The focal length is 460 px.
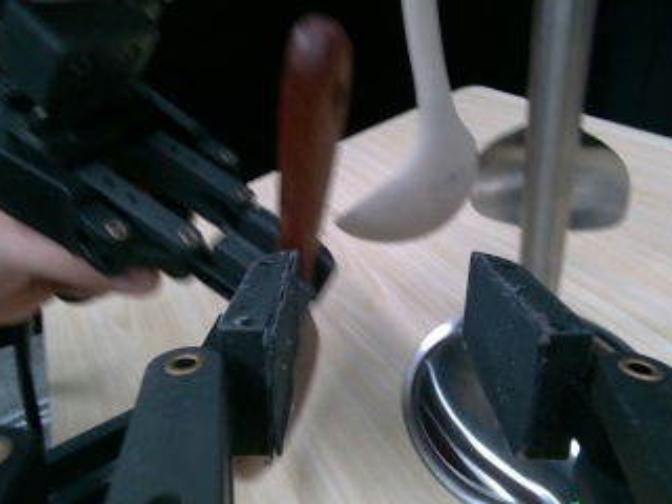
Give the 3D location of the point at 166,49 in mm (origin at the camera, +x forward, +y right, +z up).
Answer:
(932, -346, 415)

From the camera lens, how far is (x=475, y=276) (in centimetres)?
9.6

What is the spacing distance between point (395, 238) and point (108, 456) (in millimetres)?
178

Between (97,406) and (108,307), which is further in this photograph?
(108,307)

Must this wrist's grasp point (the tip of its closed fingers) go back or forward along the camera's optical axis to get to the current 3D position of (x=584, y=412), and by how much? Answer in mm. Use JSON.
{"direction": "back", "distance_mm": 44}

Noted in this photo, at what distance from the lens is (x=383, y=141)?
562 mm

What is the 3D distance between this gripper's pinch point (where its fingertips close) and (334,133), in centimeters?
4.8

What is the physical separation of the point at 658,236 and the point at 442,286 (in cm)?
17.5

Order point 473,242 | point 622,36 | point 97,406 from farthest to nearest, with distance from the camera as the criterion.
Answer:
point 622,36
point 473,242
point 97,406

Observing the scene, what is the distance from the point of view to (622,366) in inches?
2.61

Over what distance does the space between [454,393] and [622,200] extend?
14.2cm

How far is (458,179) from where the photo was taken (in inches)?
8.31

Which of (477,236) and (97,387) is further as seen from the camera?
(477,236)

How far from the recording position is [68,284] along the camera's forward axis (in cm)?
17.3

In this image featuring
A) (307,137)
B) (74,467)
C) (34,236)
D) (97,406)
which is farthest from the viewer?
(97,406)

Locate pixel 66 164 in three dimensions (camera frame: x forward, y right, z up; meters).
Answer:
(0.151, -0.089, 0.029)

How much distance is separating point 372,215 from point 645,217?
0.29 m

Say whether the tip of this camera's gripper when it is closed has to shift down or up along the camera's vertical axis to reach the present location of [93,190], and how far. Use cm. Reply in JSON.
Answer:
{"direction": "up", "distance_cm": 2.7}

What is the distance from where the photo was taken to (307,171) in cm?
13.7

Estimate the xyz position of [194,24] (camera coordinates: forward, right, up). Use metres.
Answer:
(0.935, -0.291, 0.469)

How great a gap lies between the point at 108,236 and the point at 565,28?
0.15 m

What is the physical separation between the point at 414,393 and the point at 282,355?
0.747ft

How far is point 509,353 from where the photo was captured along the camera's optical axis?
80 mm

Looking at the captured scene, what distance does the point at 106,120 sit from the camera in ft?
0.55

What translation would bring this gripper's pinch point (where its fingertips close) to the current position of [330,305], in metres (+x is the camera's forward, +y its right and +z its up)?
(0.252, -0.013, -0.036)

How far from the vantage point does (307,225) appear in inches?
5.95

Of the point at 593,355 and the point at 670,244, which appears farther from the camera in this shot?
the point at 670,244
